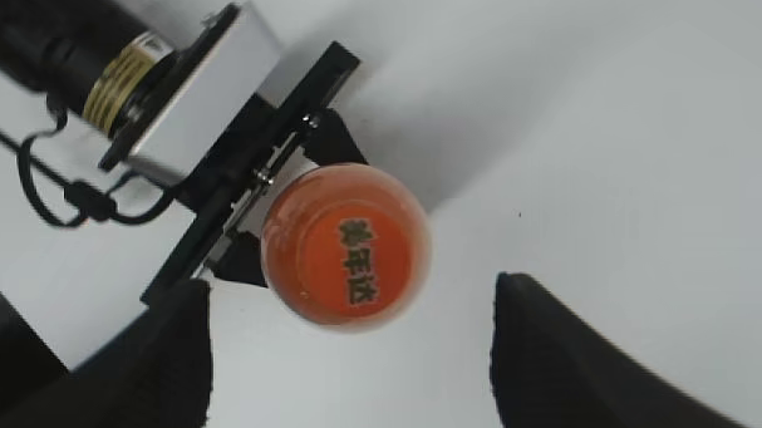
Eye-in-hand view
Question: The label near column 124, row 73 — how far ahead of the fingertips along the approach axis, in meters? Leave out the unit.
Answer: 0.181

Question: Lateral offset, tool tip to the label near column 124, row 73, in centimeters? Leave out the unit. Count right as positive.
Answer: -10.2

